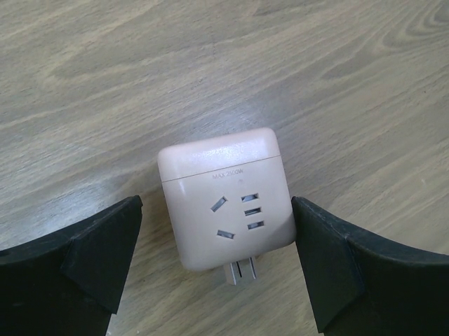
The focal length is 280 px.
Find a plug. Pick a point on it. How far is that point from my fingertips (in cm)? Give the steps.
Where the fingertips would meet: at (215, 201), depth ≈ 14.9 cm
Plug: at (225, 187), depth ≈ 12.0 cm
Ahead = object depth - fingertip depth = 12.0 - 14.9 = -2.9 cm
Right of the fingertips ≈ 0.5 cm
Down from the fingertips ≈ -1.0 cm
Distance = sqrt(ahead^2 + right^2 + down^2) = sqrt((-2.9)^2 + 0.5^2 + (-1.0)^2) = 3.1 cm
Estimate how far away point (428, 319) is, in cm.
5.3
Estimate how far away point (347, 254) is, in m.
0.080
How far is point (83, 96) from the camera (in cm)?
16.3
